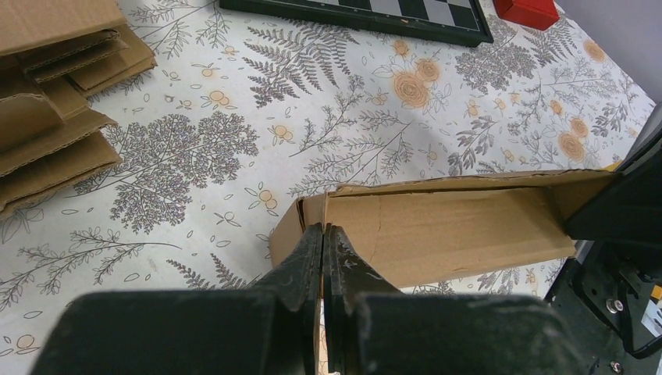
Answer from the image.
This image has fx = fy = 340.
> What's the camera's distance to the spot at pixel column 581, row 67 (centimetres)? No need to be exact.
48 cm
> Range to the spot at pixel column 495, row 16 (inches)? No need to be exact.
18 in
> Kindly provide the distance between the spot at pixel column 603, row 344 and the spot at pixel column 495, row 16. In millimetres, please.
410 mm
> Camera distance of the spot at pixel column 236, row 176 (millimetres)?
260 mm
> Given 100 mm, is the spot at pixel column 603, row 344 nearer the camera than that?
no
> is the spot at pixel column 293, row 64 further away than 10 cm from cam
yes
